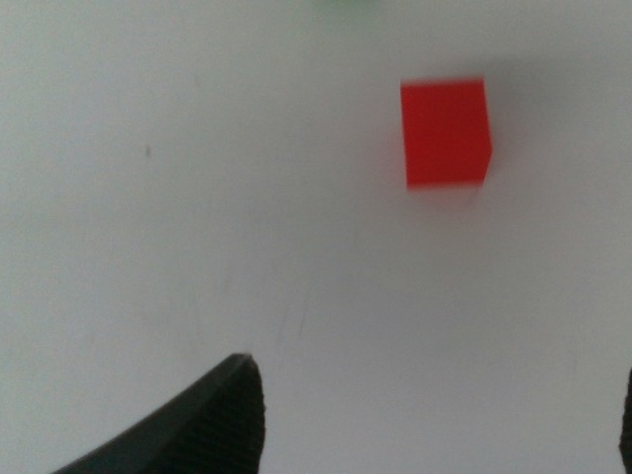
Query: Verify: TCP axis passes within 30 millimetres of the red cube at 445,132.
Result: yes
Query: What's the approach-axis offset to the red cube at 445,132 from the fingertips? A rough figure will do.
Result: 0.24 metres
